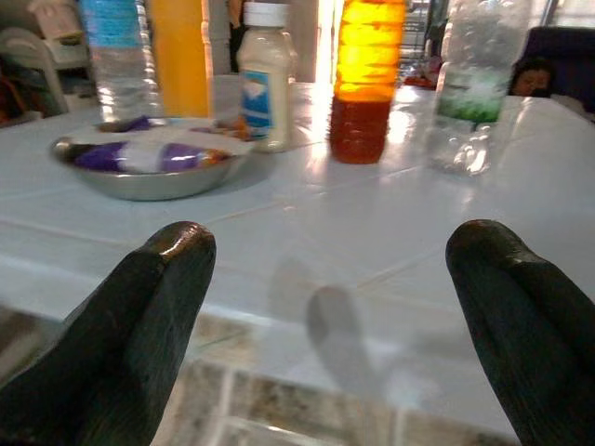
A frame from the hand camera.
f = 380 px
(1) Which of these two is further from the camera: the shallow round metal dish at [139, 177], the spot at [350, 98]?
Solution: the spot at [350, 98]
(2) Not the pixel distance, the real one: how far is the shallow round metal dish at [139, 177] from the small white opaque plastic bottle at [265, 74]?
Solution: around 166 mm
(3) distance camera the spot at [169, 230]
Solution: around 91 mm
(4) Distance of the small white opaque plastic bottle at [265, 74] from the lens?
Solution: around 363 mm
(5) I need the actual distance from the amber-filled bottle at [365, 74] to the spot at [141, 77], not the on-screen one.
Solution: around 252 mm
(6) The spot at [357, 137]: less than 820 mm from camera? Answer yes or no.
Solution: yes
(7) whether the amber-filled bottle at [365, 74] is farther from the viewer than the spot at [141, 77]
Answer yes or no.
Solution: no
